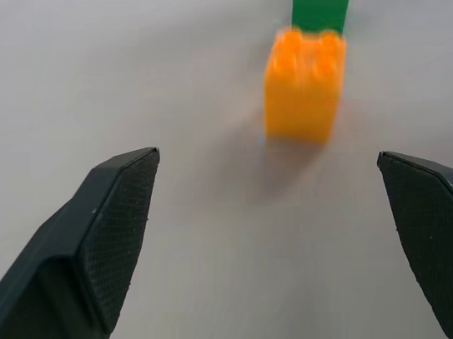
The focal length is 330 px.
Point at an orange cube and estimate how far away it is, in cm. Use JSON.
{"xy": [304, 76], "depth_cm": 14.8}
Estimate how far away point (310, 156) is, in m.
0.165
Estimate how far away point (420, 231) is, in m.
0.078
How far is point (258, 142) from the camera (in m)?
0.173
